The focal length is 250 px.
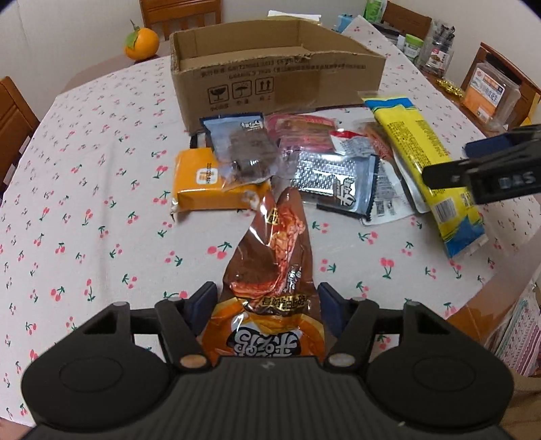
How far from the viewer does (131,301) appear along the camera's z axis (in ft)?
0.510

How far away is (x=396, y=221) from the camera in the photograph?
0.198m

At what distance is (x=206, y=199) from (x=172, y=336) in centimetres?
12.6

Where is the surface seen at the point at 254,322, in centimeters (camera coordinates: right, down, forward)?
(-0.7, 5.2, 13.1)

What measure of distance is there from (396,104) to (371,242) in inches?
6.04

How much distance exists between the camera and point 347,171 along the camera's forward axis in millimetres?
196

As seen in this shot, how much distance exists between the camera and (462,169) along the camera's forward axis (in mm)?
122

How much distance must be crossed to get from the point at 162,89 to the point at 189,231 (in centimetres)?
26.9

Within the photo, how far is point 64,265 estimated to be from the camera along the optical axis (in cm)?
16.5

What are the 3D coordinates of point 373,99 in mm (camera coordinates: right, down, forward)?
(110, -132, 220)

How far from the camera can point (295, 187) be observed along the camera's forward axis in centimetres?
19.4

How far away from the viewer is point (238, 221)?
0.637 feet

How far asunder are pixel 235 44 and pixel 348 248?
1.373ft

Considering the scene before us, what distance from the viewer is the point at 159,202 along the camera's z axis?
202 mm

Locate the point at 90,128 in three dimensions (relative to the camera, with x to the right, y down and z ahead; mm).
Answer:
(-250, -139, 271)

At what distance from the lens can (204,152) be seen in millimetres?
195

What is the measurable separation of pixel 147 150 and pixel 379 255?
0.246m

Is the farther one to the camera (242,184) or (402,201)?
(402,201)

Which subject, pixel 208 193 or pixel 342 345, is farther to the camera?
pixel 208 193

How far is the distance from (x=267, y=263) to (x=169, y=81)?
0.355 metres

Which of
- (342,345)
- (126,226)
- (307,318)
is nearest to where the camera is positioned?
(342,345)

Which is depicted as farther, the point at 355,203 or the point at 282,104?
the point at 282,104

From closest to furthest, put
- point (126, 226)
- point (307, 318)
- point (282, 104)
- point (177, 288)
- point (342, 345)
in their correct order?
point (342, 345) < point (307, 318) < point (177, 288) < point (126, 226) < point (282, 104)
